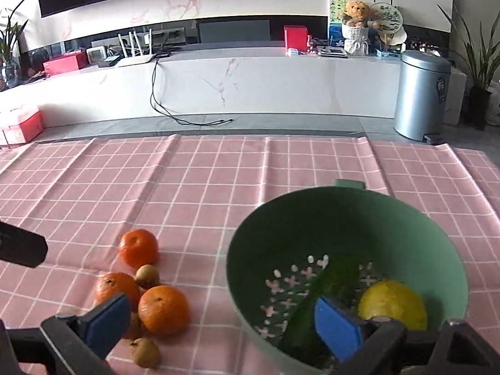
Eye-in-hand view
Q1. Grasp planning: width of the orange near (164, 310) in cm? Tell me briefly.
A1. Maybe 4.3 cm.

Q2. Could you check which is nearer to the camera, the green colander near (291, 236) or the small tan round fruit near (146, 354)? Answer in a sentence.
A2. That would be the small tan round fruit.

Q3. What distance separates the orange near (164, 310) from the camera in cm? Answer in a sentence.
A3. It's roughly 27.7 cm from the lens.

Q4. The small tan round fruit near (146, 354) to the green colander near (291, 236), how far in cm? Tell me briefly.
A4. Close to 17.3 cm.

